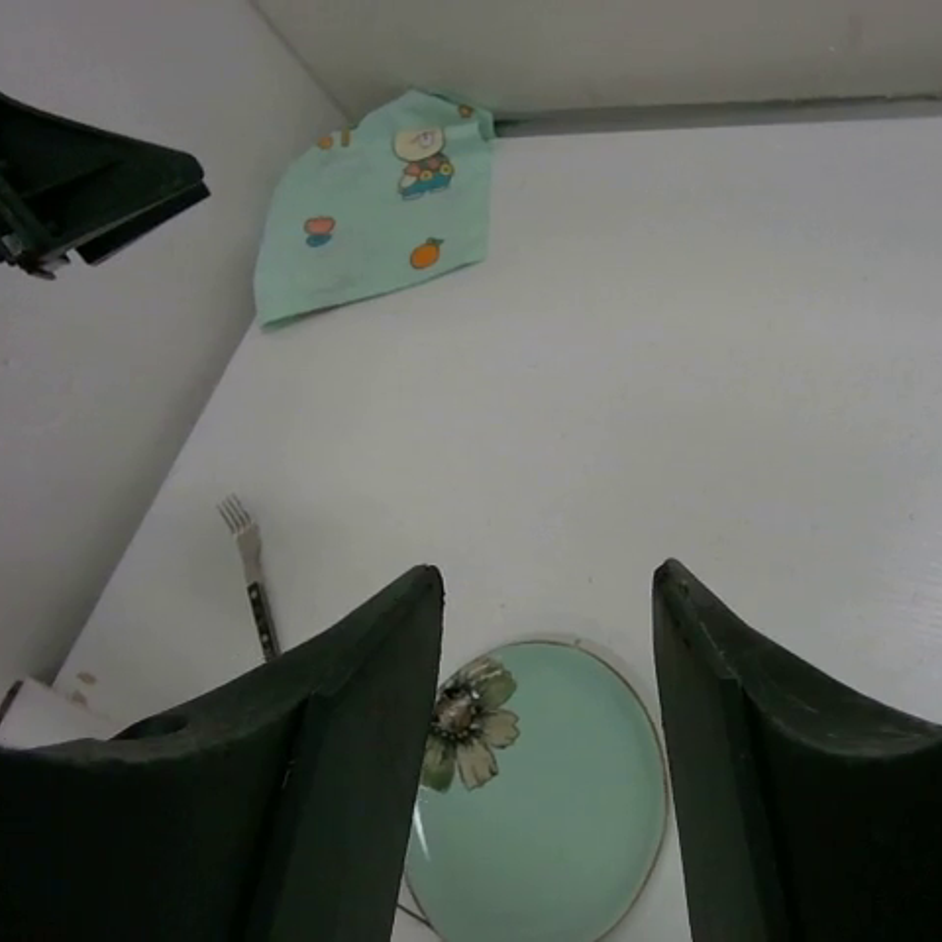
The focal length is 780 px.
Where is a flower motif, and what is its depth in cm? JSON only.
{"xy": [471, 725], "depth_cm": 54.7}
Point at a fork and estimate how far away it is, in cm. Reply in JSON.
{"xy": [244, 528], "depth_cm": 73.7}
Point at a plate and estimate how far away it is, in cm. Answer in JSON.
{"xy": [540, 852], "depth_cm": 50.0}
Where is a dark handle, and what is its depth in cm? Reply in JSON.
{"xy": [258, 597], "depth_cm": 68.4}
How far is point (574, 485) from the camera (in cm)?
60.9
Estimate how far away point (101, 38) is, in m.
0.720
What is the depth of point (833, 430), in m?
0.542
